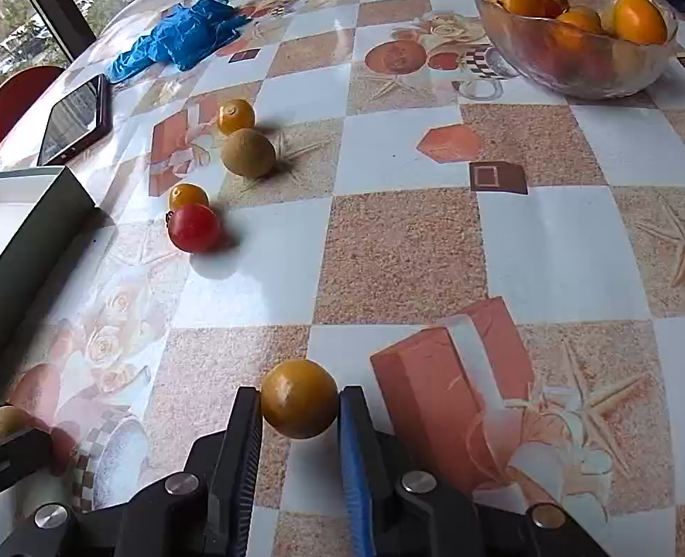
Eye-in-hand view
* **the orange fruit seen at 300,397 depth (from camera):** 10.9 cm
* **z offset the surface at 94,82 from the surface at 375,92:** 14.1 cm
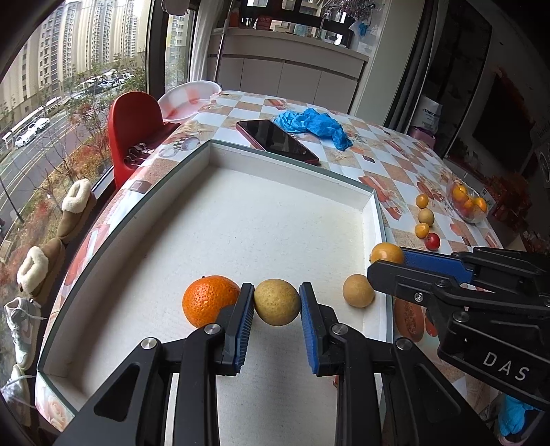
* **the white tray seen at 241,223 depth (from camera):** 19.6 cm
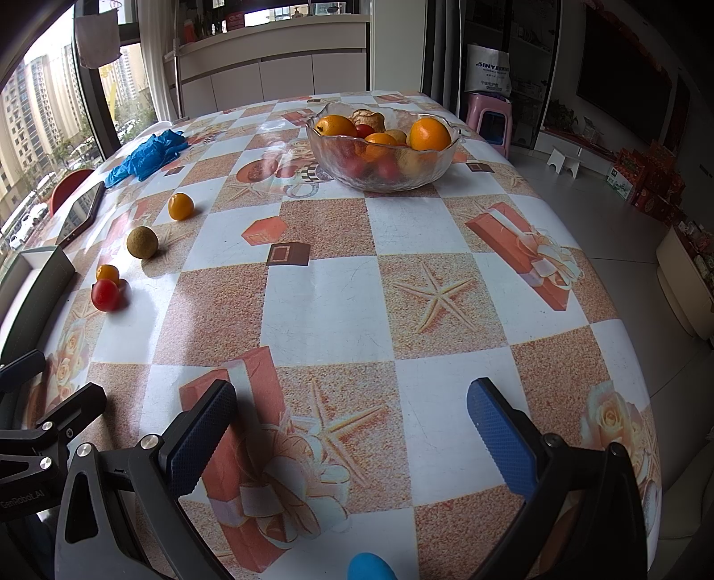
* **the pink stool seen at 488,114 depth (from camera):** 115.3 cm
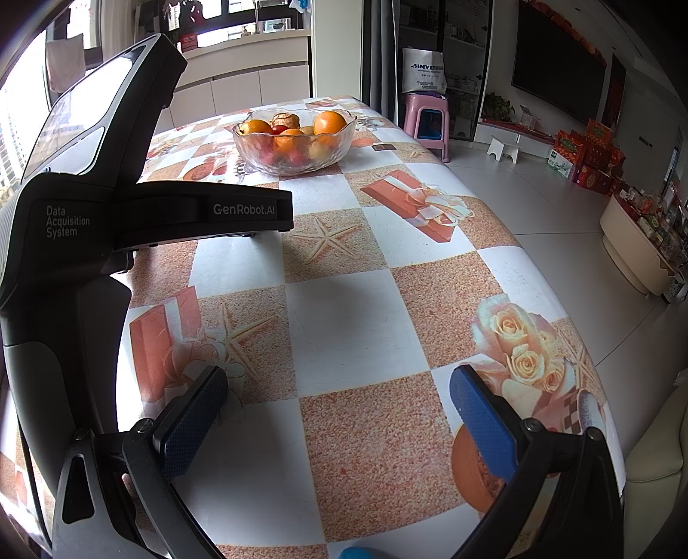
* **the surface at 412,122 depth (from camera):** 133.8 cm
